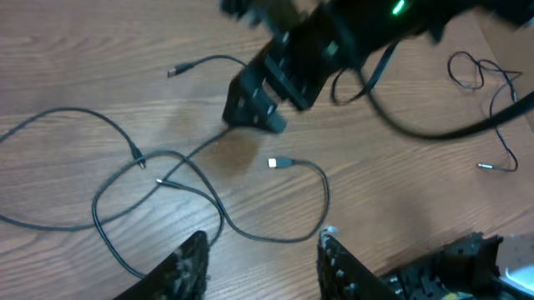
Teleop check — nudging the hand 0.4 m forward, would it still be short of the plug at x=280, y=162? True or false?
false
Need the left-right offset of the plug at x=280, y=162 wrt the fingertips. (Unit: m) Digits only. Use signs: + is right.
+0.022
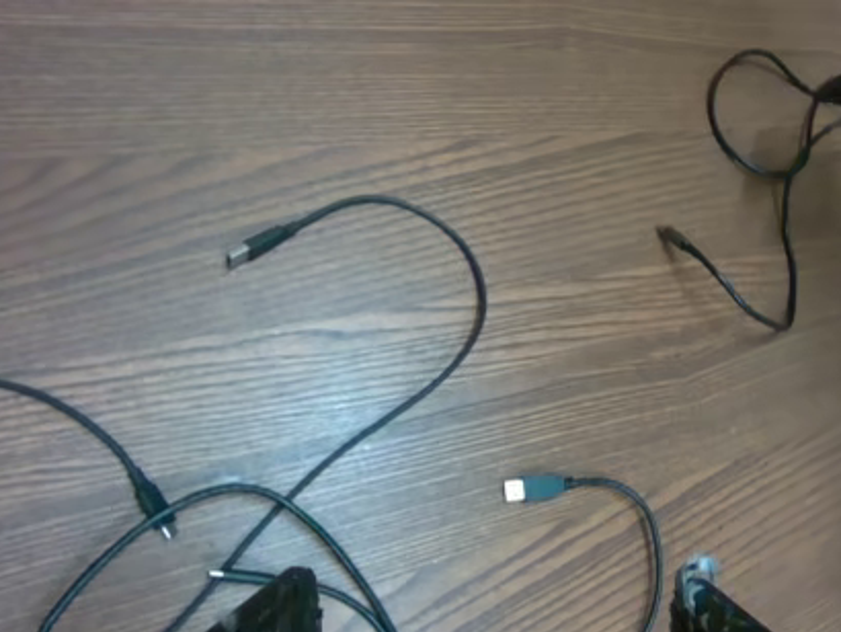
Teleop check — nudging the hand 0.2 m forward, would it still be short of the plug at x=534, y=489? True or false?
true
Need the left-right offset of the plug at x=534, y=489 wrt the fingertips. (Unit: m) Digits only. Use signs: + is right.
+0.018
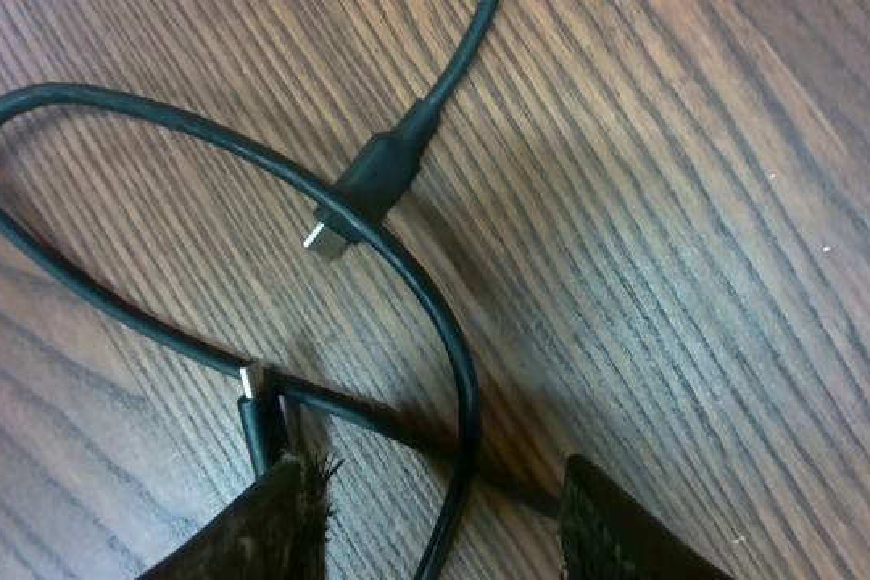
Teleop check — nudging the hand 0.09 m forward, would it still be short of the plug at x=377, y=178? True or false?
false
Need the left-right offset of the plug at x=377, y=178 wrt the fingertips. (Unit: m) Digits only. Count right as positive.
-0.016
